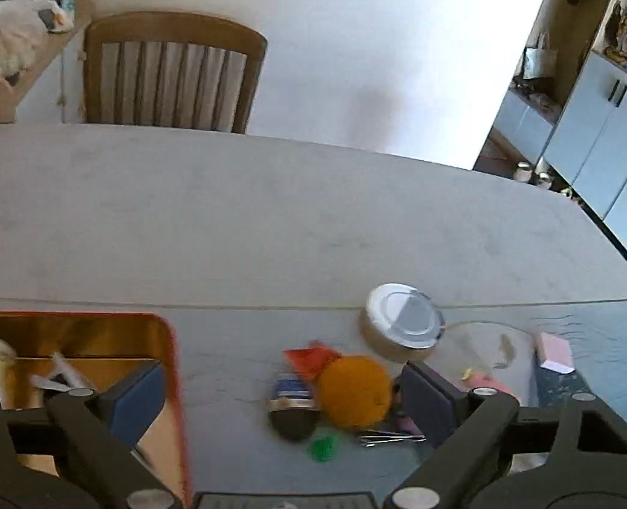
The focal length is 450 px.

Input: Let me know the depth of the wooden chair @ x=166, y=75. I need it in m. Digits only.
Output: 1.06
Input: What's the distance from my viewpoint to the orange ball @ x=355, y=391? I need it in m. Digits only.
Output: 0.30
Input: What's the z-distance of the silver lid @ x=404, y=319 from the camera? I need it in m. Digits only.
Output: 0.39
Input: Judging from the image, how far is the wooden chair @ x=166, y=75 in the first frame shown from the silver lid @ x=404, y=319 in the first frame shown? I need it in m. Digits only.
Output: 0.96
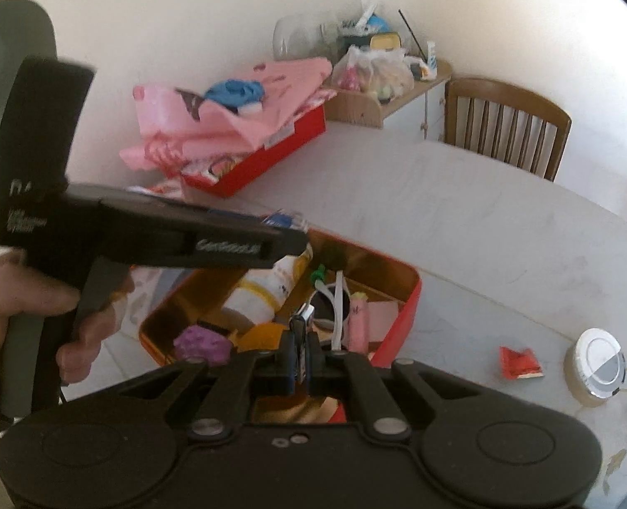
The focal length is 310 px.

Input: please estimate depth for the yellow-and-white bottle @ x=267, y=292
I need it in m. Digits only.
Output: 0.27
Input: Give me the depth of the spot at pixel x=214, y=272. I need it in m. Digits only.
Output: 0.30
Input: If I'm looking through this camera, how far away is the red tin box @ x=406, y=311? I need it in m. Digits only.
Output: 0.22
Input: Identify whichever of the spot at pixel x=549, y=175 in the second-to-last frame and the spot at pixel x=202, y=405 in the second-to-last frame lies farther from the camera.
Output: spot at pixel x=549, y=175 in the second-to-last frame
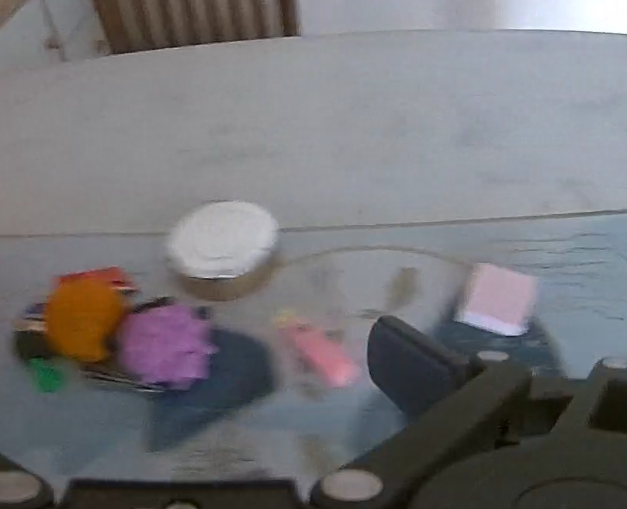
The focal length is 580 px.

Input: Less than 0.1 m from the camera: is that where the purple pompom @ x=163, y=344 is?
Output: nope
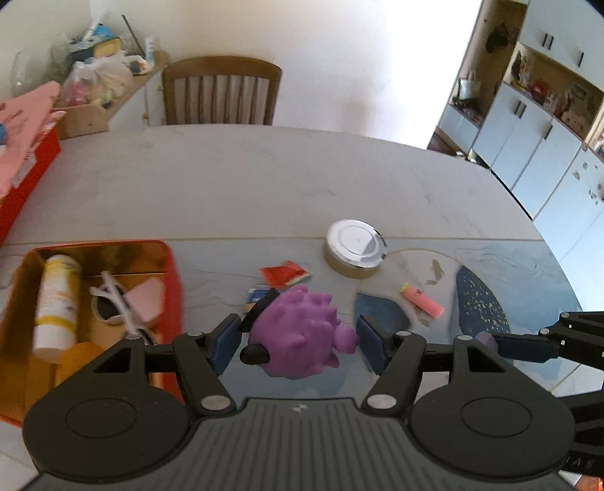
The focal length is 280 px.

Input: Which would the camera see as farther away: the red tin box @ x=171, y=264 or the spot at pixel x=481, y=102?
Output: spot at pixel x=481, y=102
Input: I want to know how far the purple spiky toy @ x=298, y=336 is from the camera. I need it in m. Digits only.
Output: 0.12
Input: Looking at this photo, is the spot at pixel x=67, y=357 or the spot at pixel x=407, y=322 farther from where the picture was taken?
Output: spot at pixel x=407, y=322
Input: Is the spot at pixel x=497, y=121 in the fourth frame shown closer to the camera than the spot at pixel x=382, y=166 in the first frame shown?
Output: nope
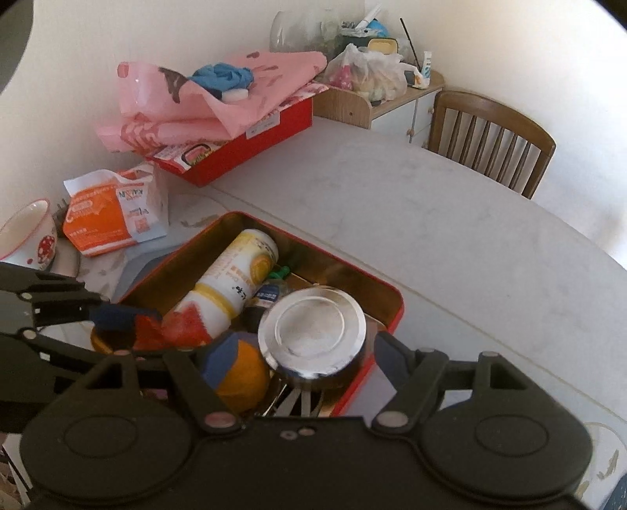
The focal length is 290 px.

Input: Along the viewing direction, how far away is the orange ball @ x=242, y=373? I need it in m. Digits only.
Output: 0.18
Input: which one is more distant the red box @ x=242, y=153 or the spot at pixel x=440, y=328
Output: red box @ x=242, y=153
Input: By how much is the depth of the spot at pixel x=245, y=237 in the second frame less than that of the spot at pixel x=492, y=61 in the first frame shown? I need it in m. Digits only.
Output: 1.16
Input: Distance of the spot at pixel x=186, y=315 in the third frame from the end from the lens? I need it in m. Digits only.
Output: 0.33
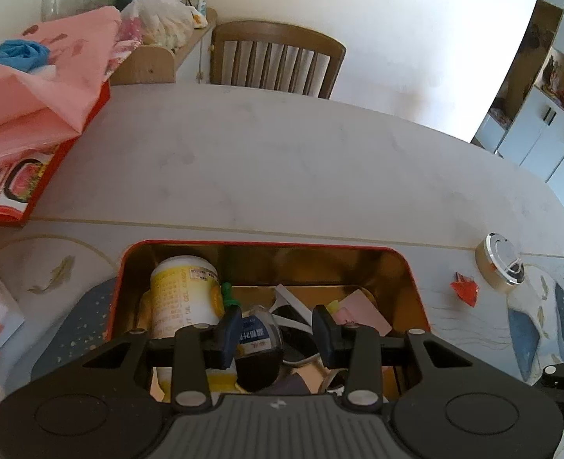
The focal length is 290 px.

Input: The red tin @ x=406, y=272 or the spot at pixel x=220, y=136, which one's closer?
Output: red tin @ x=406, y=272
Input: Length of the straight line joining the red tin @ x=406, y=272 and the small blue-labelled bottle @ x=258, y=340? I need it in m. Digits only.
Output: 0.11
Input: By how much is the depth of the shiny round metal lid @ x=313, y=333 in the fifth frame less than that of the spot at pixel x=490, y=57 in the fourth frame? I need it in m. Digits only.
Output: 1.74
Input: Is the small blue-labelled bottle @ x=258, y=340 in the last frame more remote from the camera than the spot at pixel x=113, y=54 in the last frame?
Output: nope
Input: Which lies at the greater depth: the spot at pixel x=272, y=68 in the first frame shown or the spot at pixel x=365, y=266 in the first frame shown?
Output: spot at pixel x=272, y=68 in the first frame shown
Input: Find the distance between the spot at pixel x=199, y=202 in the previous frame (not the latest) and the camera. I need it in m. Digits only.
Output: 0.39
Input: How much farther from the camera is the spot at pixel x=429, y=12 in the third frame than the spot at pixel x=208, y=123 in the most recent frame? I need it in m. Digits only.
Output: 0.87
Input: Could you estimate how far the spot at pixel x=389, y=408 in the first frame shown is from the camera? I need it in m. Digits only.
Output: 0.31
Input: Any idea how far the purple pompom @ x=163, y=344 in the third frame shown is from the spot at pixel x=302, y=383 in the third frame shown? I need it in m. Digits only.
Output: 0.08
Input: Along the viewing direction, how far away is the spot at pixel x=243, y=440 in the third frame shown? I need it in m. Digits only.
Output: 0.31
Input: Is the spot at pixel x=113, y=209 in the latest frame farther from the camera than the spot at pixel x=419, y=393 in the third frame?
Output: yep
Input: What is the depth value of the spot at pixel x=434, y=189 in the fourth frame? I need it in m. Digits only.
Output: 0.50
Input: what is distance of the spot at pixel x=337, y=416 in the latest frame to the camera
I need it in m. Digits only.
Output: 0.05
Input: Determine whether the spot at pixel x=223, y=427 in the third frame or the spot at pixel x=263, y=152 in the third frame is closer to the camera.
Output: spot at pixel x=223, y=427 in the third frame
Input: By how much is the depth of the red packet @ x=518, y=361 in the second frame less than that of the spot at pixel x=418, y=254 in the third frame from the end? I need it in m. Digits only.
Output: 0.16
